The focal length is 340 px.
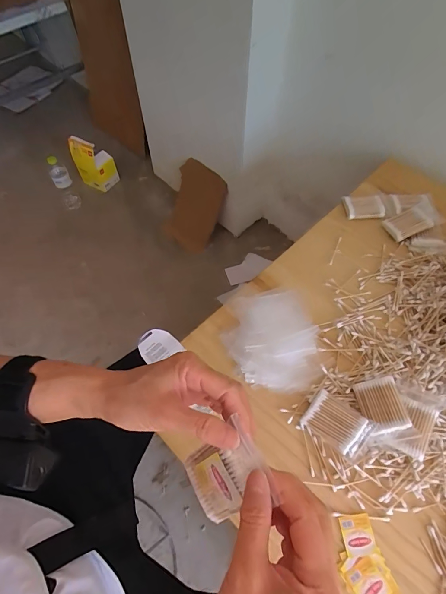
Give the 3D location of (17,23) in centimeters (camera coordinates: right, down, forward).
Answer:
(-67.4, -89.8, 111.3)

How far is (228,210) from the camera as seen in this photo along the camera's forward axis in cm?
114.9

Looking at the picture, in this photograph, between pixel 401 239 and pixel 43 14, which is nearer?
pixel 401 239

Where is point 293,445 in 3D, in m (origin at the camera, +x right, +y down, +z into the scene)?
(0.101, 0.213, 0.486)

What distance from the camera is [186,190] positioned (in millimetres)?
1192

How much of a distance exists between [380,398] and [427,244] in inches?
12.63

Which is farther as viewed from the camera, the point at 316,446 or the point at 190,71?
the point at 190,71

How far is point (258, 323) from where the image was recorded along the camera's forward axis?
0.545 m

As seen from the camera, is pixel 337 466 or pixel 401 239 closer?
pixel 337 466

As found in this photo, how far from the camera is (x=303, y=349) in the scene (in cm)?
52.2

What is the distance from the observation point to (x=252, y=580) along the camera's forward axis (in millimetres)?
199

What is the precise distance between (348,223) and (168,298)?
679 mm

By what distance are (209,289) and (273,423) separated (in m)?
0.705

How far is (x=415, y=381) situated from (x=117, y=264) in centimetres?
97.4

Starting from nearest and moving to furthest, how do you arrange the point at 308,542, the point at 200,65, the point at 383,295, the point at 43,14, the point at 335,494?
the point at 308,542 < the point at 335,494 < the point at 383,295 < the point at 200,65 < the point at 43,14

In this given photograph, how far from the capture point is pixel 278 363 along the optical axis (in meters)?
0.511

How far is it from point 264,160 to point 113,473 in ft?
3.009

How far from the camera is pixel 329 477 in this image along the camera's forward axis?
45.2 centimetres

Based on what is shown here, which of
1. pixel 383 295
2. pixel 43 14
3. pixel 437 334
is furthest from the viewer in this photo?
pixel 43 14

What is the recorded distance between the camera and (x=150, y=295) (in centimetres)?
116.2

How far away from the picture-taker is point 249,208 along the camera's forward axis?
1154mm

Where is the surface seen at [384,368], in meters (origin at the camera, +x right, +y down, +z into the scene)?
(0.245, 0.108, 0.513)

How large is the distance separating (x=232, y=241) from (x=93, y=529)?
95.9 cm
